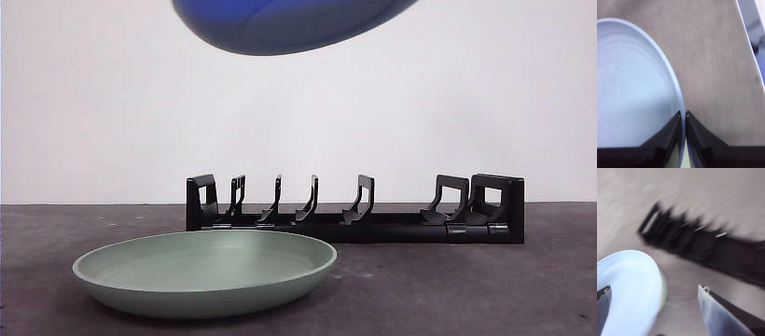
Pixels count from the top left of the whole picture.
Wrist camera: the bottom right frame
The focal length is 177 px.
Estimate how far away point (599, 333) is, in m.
0.110
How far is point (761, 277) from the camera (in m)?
0.428
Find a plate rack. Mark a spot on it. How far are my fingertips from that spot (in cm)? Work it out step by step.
Where the fingertips would meet: at (658, 290), depth ≈ 13.4 cm
Plate rack: at (706, 249), depth ≈ 48.5 cm
Ahead = object depth − fingertip depth = 48.5 − 13.4 = 35.1 cm
Right of the fingertips ≈ 13.3 cm
Down from the fingertips ≈ -4.4 cm
Straight-line distance = √(ahead² + right² + down²) = √(35.1² + 13.3² + (-4.4)²) = 37.8 cm
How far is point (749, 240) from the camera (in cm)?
47.4
